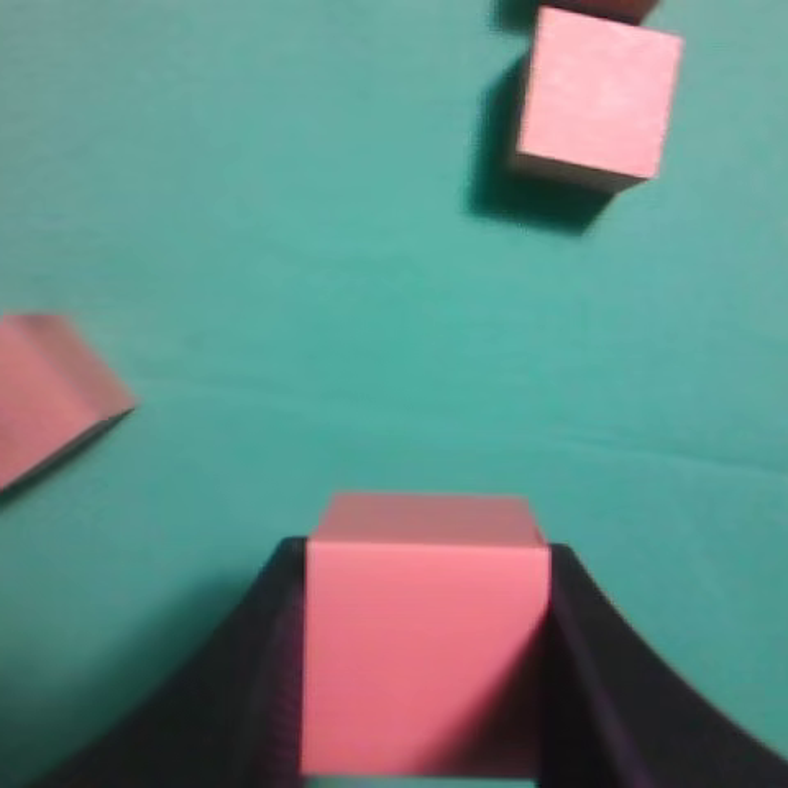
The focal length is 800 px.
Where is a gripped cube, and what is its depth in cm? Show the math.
Location: (429, 586)
Endpoints: (306, 633), (539, 639)
Size in the image = √((539 - 306)² + (639 - 633)²) = 233 px
Real size ≈ 2.8 cm
Depth = focal length × real size / size in the image = 800 × 2.8 / 233 = 9.6 cm
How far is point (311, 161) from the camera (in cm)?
19.8
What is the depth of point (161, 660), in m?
0.21
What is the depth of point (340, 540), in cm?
9.9
